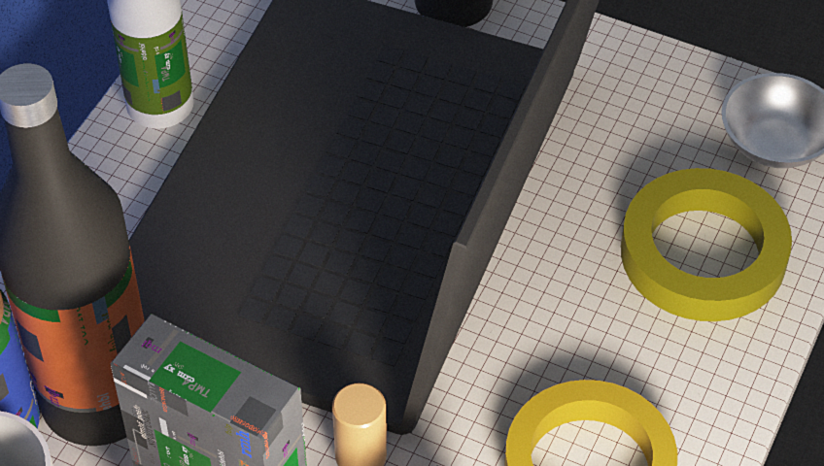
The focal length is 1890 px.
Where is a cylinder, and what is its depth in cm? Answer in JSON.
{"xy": [360, 426], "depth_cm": 114.6}
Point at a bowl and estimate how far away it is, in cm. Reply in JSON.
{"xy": [775, 119], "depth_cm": 137.1}
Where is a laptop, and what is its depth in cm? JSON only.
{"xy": [351, 193], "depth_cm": 131.7}
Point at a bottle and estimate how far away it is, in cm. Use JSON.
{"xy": [64, 265], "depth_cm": 105.9}
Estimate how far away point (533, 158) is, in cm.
133.3
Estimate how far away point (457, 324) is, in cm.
122.2
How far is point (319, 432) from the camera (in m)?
1.214
